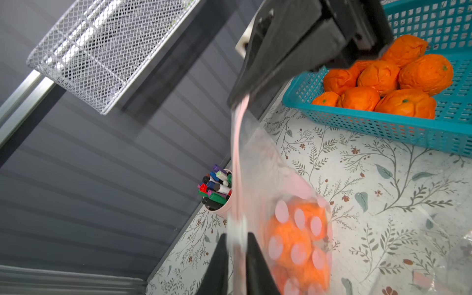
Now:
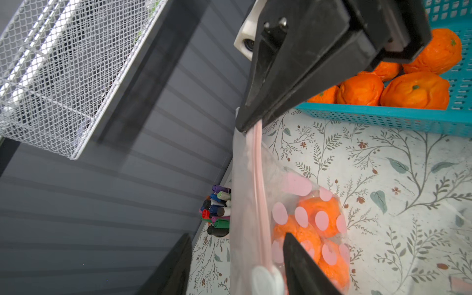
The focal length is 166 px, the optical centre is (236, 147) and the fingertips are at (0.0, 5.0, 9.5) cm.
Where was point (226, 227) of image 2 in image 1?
[219, 201]
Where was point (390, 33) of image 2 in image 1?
[357, 28]
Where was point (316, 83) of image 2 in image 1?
[296, 62]
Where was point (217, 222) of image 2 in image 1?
[212, 195]
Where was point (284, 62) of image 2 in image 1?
[269, 41]
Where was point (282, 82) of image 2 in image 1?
[267, 59]
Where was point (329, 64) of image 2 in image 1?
[307, 45]
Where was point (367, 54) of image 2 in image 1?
[337, 41]
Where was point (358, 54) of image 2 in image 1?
[330, 39]
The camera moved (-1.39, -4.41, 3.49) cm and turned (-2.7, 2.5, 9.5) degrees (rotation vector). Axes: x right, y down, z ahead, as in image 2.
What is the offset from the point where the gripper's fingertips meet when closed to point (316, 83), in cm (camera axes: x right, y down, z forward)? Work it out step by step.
Same point in image 1: (296, 62)
Lens distortion: small, but non-square pixels can throw off triangulation
Estimated depth ≈ 8.9 cm
Right of the camera ≈ 4.3 cm
Down from the camera ≈ -3.2 cm
Offset = (right, down, depth) - fingertips = (4.3, -3.2, 8.9) - (0.0, 5.0, 9.5) = (4.3, -8.2, -0.6) cm
If I closed now, would that point be between the fingertips? no
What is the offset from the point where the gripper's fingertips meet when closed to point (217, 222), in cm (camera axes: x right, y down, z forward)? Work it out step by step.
Same point in image 1: (212, 195)
Lens distortion: small
With the camera's turn undone = (212, 195) rotated by (2.7, -2.5, -9.5) degrees = (213, 191)
Shift in y = 191 - 222 = -31 px
Pixels from centre = 191 - 147 = 44 px
Depth = (focal length · move down - pixels from centre · move ahead) / shift = (166 · (-4.41) - 44 · 3.49) / (-31) = (-732.06 - 153.56) / (-31) = -885.62 / (-31) = 28.6 cm
Right of the camera ≈ -3.2 cm
Down from the camera ≈ 12.1 cm
Offset = (right, down, depth) - fingertips = (-3.2, 12.1, 28.6) - (0.0, 5.0, 9.5) = (-3.2, 7.1, 19.1) cm
If I closed now, would that point be between the fingertips? no
